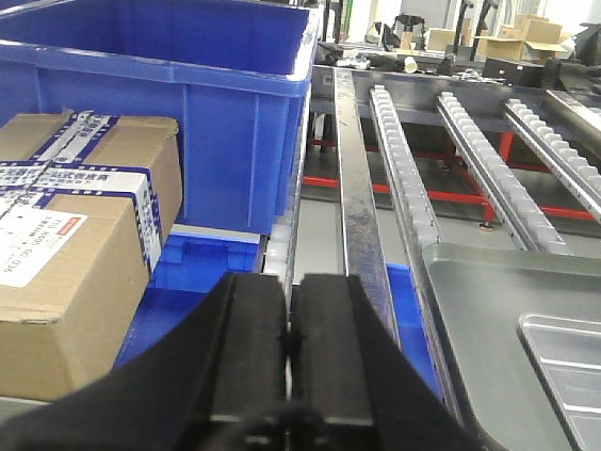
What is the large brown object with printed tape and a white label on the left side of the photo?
It is a cardboard box.

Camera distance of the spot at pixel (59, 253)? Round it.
Its depth is about 33 centimetres.

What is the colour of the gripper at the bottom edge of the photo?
The gripper is black.

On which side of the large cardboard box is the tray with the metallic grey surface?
To its right

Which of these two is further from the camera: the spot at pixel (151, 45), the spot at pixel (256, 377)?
the spot at pixel (151, 45)

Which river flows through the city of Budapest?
The Danube

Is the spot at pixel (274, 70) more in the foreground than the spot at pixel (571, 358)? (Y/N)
N

